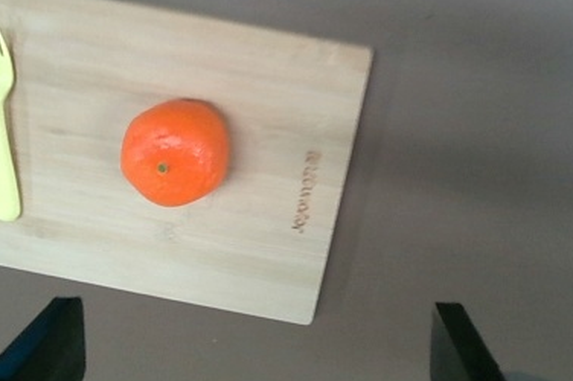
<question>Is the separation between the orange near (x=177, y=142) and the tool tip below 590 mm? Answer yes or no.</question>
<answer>Yes.</answer>
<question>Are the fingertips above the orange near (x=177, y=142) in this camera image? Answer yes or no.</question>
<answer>No.</answer>
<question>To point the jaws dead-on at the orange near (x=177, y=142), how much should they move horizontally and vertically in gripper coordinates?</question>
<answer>69 mm to the left, then 21 mm up.</answer>
